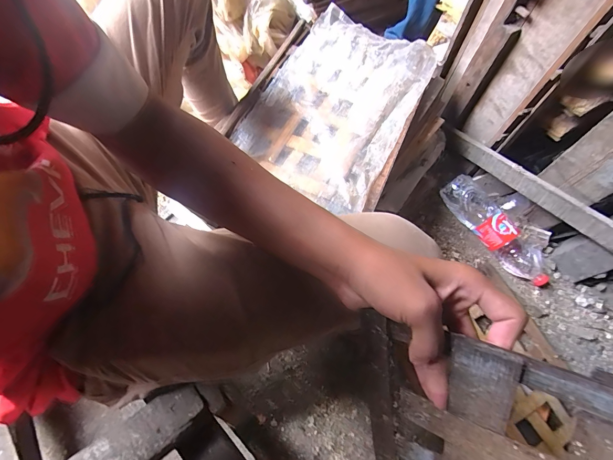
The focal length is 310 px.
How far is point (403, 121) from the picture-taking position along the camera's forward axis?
64.6 cm

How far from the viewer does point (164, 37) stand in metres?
0.473

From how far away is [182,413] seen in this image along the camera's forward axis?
0.355 m

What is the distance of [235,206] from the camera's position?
0.936 ft

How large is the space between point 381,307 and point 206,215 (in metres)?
0.186

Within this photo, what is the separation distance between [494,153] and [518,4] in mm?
303

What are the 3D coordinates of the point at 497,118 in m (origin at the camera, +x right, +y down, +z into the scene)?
(0.448, -0.260, 0.727)

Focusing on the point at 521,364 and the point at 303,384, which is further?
the point at 303,384

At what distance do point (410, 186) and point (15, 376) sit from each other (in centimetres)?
74.8

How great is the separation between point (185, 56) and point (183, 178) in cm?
33.5

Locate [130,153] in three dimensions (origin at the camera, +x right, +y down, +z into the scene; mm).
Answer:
(-169, -74, 299)

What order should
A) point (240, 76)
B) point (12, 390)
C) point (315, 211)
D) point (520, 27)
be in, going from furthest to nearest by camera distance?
point (240, 76) > point (520, 27) > point (12, 390) > point (315, 211)

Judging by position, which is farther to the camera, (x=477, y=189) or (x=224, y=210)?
(x=477, y=189)

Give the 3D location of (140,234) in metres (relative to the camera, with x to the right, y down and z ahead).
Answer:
(-0.192, 0.005, 0.361)

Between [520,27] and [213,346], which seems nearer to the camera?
[213,346]

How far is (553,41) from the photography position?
0.558 metres

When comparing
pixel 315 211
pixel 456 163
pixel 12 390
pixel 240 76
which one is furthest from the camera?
pixel 240 76

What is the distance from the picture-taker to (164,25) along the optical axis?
0.472 meters

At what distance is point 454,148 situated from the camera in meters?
0.842

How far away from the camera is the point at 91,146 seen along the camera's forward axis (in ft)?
1.352

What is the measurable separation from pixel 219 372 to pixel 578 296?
0.902m

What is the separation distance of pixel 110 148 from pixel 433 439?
41.1 cm

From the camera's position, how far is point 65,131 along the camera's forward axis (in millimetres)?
402
